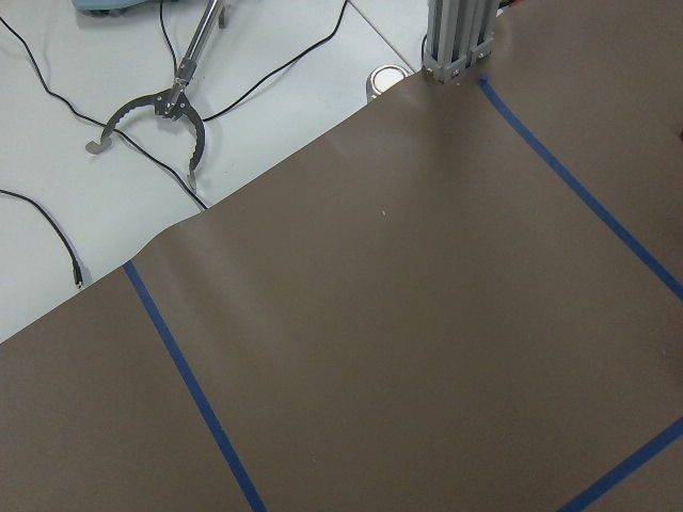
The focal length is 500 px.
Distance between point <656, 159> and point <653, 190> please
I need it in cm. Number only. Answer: 3.3
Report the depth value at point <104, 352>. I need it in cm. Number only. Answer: 47.1
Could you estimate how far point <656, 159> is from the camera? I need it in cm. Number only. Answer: 46.5
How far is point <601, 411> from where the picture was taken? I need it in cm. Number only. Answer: 40.6
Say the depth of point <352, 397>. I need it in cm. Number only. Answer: 43.2
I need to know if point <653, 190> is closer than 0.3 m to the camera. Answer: Nope
